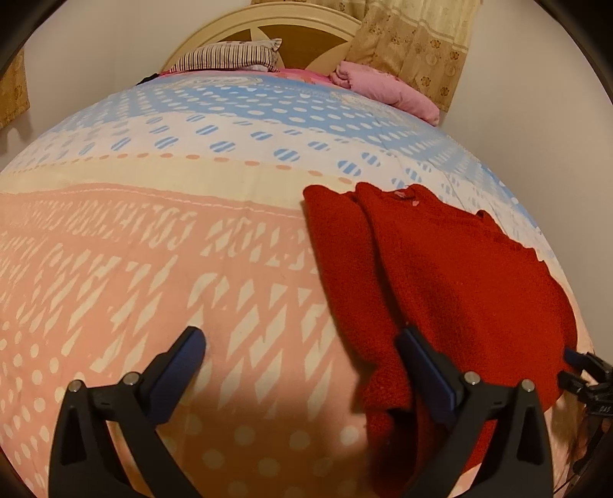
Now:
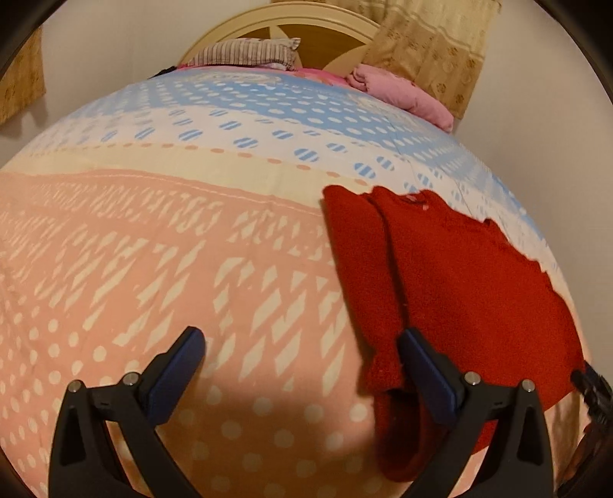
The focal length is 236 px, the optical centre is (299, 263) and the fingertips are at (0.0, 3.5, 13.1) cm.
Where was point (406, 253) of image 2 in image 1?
[396, 253]
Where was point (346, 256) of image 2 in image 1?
[330, 262]
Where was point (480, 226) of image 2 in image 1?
[473, 218]
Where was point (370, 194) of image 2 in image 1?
[354, 192]
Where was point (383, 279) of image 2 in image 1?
[372, 284]
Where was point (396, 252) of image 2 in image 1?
[385, 252]
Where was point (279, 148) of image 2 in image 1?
[258, 149]
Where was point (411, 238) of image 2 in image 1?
[401, 236]
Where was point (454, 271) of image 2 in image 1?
[446, 269]
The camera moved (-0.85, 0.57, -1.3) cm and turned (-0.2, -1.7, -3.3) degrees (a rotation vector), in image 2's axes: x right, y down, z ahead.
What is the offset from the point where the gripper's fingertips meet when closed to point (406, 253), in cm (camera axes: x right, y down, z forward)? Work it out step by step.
Same point in image 1: (396, 253)
Lens distortion: small
Without the rotation = (396, 253) rotated by (0.2, 1.7, 3.3) degrees = (405, 258)
Disparity in y = 258 − 253 = 5 px, too small to triangulate
Depth by eye ≈ 14.1 cm
Right of the camera ≈ 6.9 cm
Down from the camera ≈ -0.6 cm
From the fingertips = (right, down, depth) − fingertips = (6.9, -0.6, 14.1) − (0.0, 3.5, 13.1) = (6.9, -4.1, 1.0) cm
If I closed now, would that point be between the fingertips? no
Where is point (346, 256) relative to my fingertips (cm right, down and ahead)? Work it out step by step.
Same point in image 1: (330, 262)
Lens distortion: small
Without the rotation = (330, 262) rotated by (0.2, 1.7, 3.3) degrees = (337, 263)
Disparity in x = 337 − 346 = -9 px, too small to triangulate
Depth by eye ≈ 15.3 cm
Right of the camera = (x − centre x) × depth / focal length = (346 − 299) × 15.3 / 236 = 3.0 cm
Down from the camera = (y − centre y) × depth / focal length = (256 − 263) × 15.3 / 236 = -0.5 cm
From the fingertips = (right, down, depth) − fingertips = (3.0, -0.5, 15.3) − (0.0, 3.5, 13.1) = (3.0, -4.0, 2.2) cm
If I closed now, would that point be between the fingertips? no
